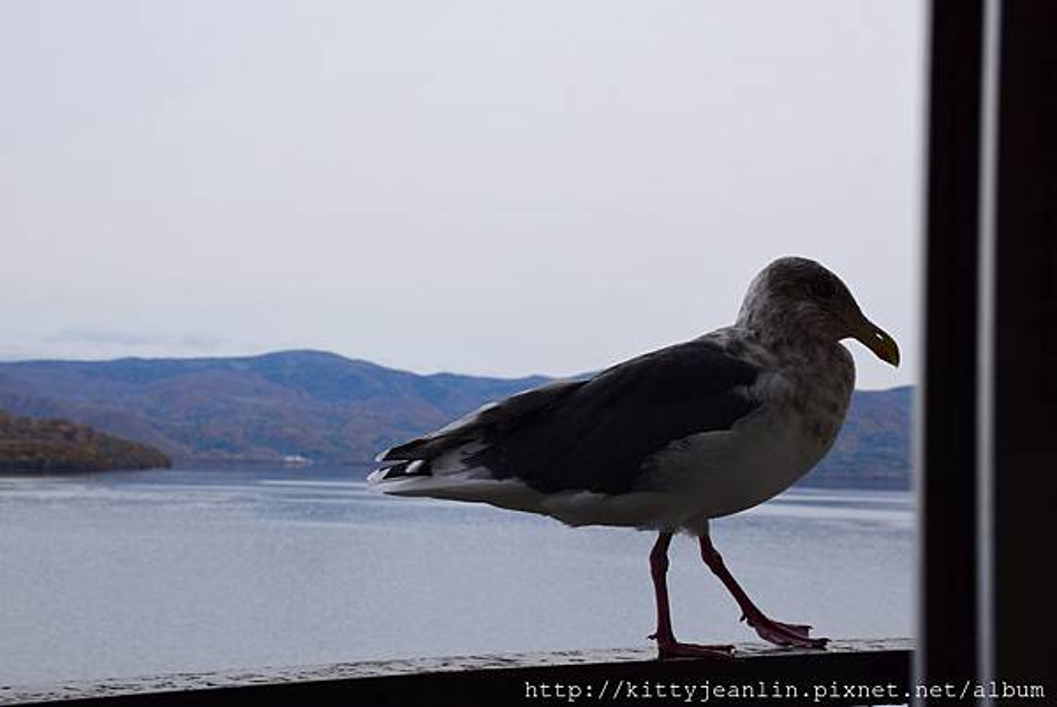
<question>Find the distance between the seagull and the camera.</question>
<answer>2.14 m.</answer>
